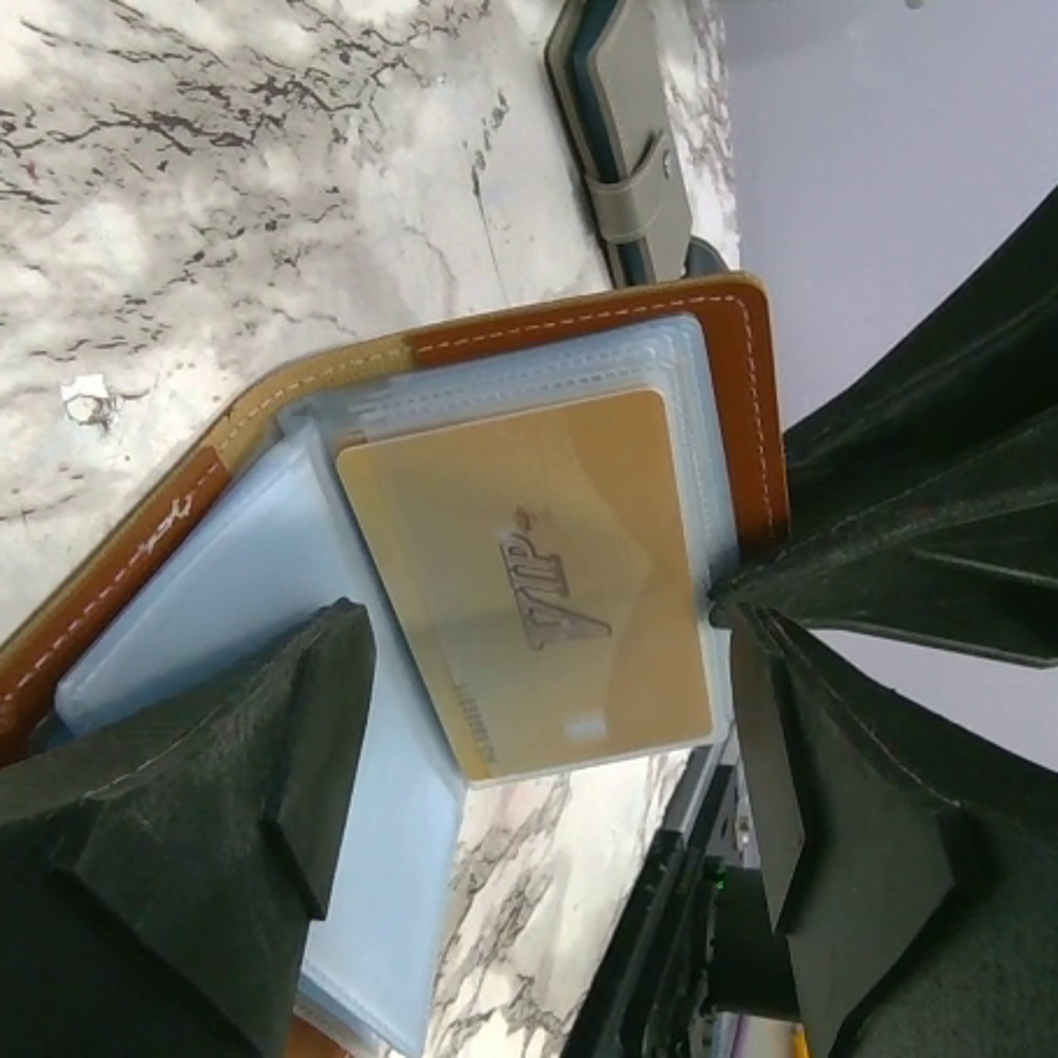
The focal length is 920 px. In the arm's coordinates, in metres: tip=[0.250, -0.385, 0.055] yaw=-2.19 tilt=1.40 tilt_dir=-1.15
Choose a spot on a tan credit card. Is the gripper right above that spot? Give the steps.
Tan credit card: at (522, 533)
Going straight down, the gripper lands at: (317, 627)
Error right in the picture ≈ 0.002 m
Error up in the picture ≈ 0.016 m
Picture right, in the arm's axes = (cos(yaw), sin(yaw)) = (cos(-2.19), sin(-2.19)) = (-0.580, -0.814)
Picture up, in the arm's axes = (-sin(yaw), cos(yaw)) = (0.814, -0.580)
Move = error right × picture right + error up × picture up = 0.002 × (-0.580, -0.814) + 0.016 × (0.814, -0.580) = (0.012, -0.011) m
New position = tip + move = (0.250, -0.385) + (0.012, -0.011) = (0.262, -0.396) m
Distance to move = √(0.012² + (-0.011)²) = 0.016 m
Lined up (within 0.02 m)? 0.016 < 0.02, so yes
